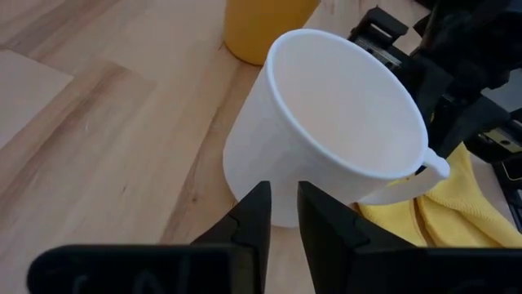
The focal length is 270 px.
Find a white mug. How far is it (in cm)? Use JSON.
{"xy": [329, 131], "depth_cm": 17.4}
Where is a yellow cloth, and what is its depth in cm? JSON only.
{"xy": [450, 219], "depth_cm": 22.3}
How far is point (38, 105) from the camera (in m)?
0.15
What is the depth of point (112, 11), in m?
0.22
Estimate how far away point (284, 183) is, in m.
0.12
